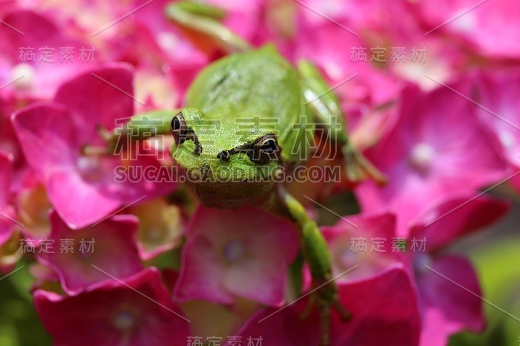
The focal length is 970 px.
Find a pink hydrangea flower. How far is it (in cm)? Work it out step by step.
Pixel: (67, 143)
Opposite edges: (77, 77), (89, 224)
Size in pixels = √((89 − 77)² + (224 − 77)²) = 147 px
Real size ≈ 2.1 cm
Depth = focal length × real size ÷ size in pixels = 970 × 2.1 ÷ 147 = 13.9 cm
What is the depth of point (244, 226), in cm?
13.7
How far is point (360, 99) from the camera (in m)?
0.159
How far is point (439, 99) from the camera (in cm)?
15.5
